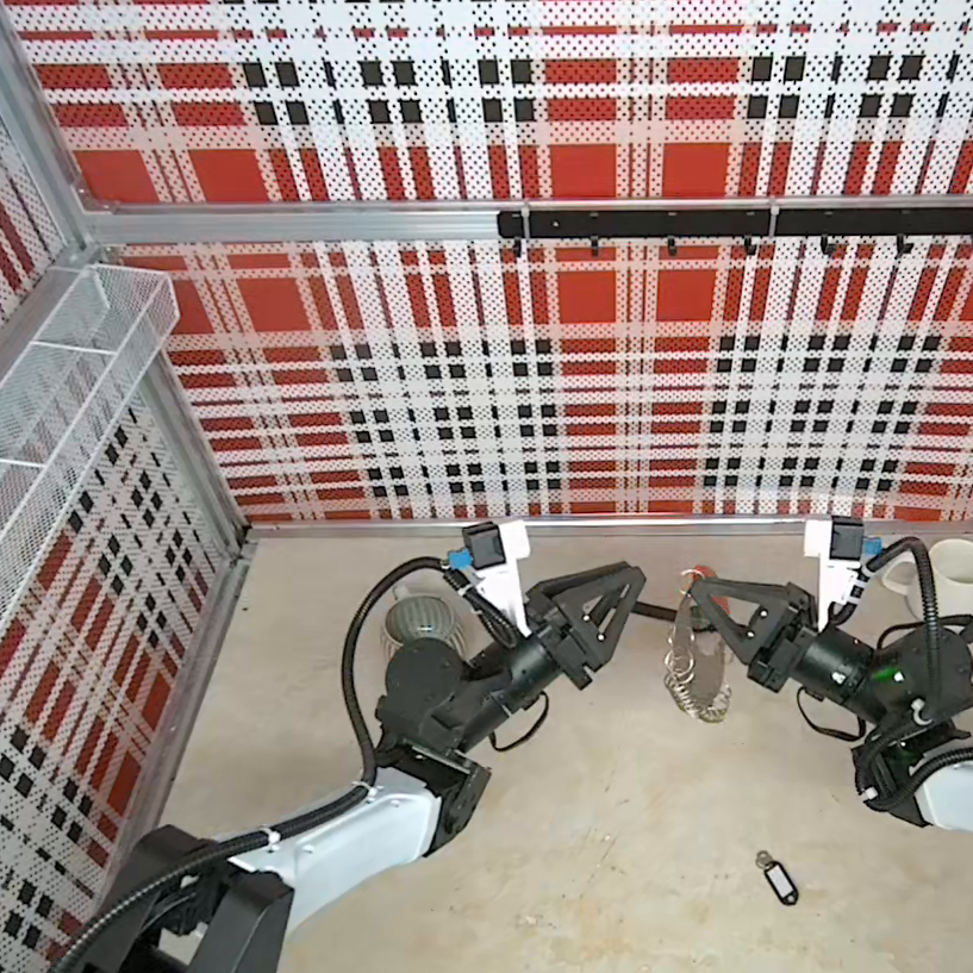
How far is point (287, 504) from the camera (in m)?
1.268
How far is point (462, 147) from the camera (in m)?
0.883
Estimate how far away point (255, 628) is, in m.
1.149
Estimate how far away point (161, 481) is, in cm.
112.1
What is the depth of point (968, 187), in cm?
91.9
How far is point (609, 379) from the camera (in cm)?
112.2
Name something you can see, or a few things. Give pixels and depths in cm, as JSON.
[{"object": "black key fob", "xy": [774, 872], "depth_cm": 90.8}, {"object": "white wire mesh basket", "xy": [36, 431], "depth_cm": 80.3}]
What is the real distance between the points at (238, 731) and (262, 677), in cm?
7.9
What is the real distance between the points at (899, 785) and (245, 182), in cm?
87.1
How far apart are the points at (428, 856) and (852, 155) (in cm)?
79.2
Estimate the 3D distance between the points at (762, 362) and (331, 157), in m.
0.544
